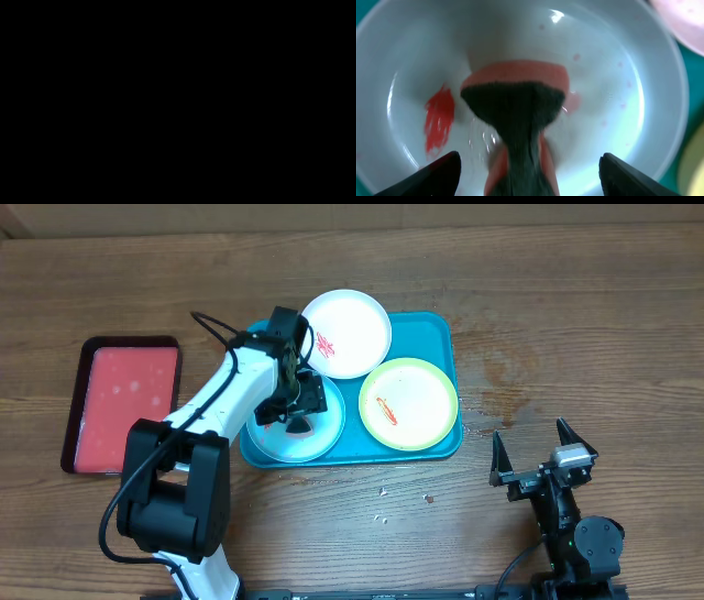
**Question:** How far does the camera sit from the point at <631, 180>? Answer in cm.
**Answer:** 6.7

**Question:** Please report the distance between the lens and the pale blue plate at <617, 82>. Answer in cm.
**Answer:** 10.4

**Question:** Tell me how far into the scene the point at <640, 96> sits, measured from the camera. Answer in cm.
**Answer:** 10.8

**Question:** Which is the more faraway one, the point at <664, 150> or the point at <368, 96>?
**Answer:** point at <664, 150>

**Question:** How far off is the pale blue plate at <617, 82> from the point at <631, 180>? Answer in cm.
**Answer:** 5.6

